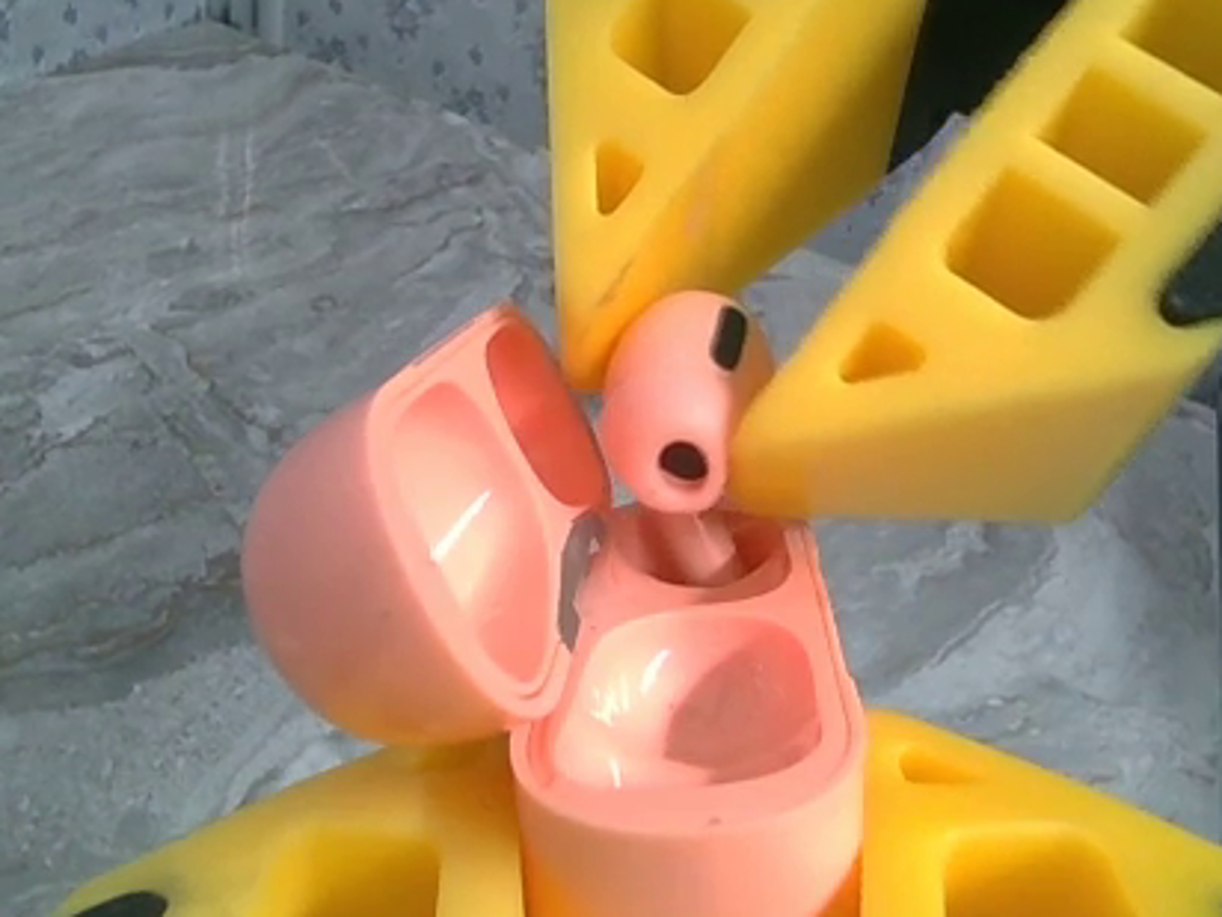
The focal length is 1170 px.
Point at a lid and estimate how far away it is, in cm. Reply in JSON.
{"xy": [407, 556], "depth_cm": 6.0}
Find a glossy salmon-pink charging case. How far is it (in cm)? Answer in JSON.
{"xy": [683, 725], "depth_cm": 7.6}
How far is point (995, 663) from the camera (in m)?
0.464
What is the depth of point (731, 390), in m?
0.097
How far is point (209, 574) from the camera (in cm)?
41.7
